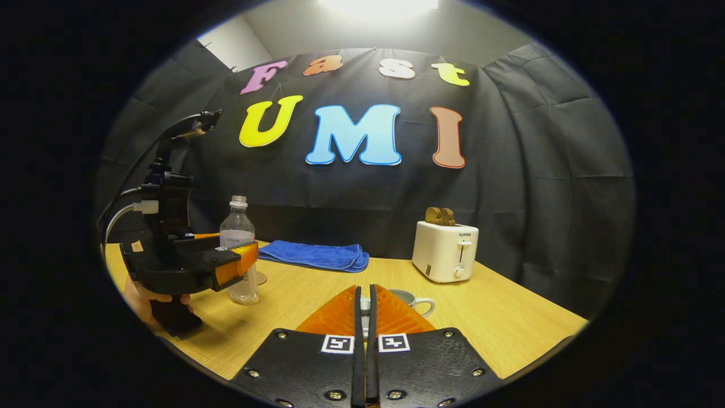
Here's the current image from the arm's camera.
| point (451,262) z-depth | 38.8 cm. |
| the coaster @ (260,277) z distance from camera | 36.2 cm. |
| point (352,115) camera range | 65.5 cm. |
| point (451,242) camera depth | 39.1 cm. |
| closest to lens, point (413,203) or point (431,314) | Point (431,314). |
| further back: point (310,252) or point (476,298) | Point (310,252). |
